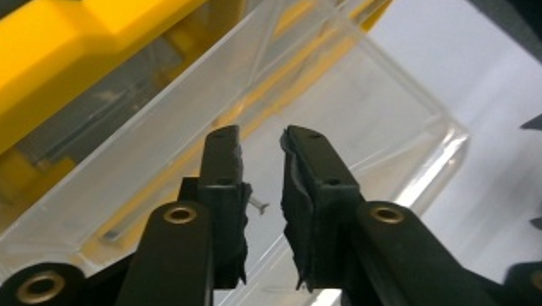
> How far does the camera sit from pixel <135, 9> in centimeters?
9.9cm
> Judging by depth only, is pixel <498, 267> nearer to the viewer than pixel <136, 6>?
No
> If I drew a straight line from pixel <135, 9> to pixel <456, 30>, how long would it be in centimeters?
51.1cm
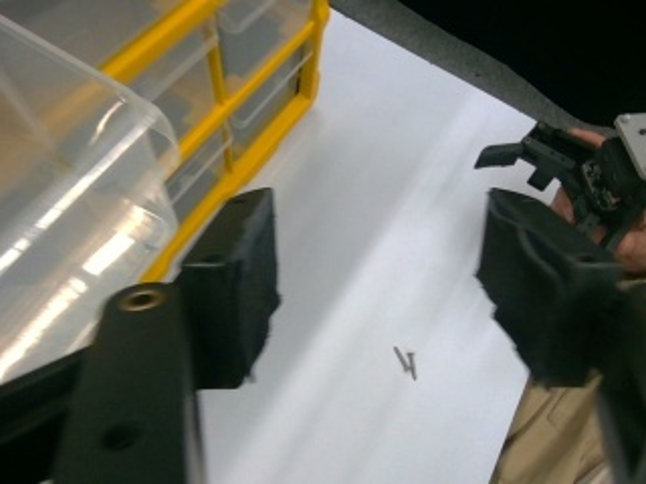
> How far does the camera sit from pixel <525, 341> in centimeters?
8.6cm
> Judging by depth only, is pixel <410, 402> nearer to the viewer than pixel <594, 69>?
Yes
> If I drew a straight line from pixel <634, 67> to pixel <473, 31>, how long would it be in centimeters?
46.4cm
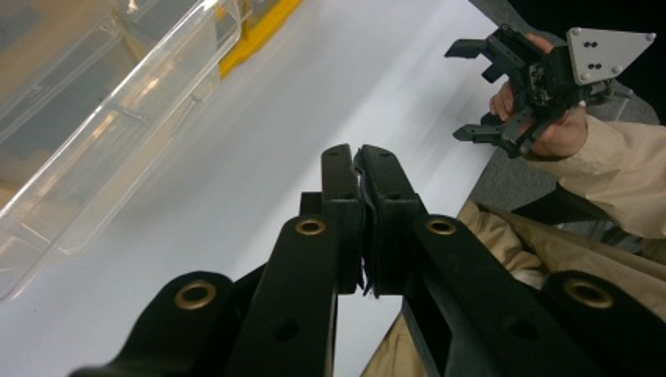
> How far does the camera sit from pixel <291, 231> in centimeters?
7.7cm
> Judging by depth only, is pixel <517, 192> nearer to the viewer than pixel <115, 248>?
No
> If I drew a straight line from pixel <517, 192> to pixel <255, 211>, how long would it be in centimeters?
113.0cm
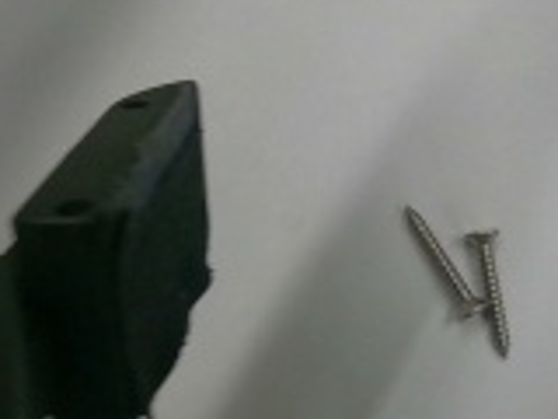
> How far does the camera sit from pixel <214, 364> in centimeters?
13.7cm
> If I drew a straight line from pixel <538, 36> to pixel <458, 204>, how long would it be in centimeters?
4.5cm
